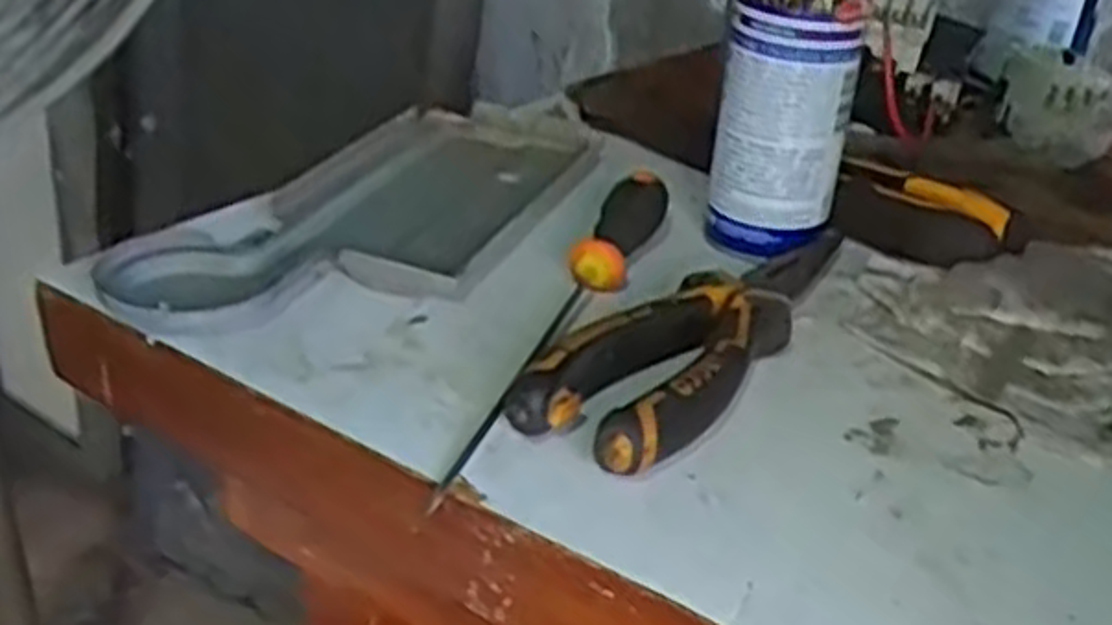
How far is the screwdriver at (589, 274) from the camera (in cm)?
40.9
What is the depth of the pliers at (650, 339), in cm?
41.0
